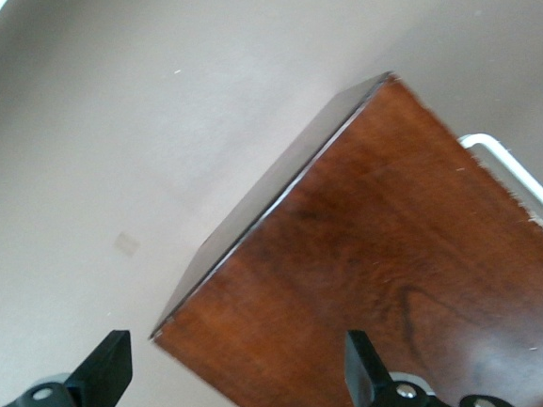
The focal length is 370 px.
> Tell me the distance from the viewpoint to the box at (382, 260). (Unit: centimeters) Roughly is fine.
From the viewpoint of this photo, the box at (382, 260) is 26 centimeters away.
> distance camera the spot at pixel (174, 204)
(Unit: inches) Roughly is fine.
The distance from the camera to the spot at pixel (174, 204) is 18 inches.
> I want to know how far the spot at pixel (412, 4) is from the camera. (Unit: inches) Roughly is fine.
The depth of the spot at pixel (412, 4) is 16 inches.
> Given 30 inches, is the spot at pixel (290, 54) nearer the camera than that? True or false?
True
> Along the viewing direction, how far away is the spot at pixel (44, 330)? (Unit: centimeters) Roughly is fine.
In this image, the depth of the spot at pixel (44, 330) is roughly 49 centimeters.
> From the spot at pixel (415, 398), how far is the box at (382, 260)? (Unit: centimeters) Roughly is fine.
The distance from the spot at pixel (415, 398) to the box at (382, 260) is 17 centimeters.
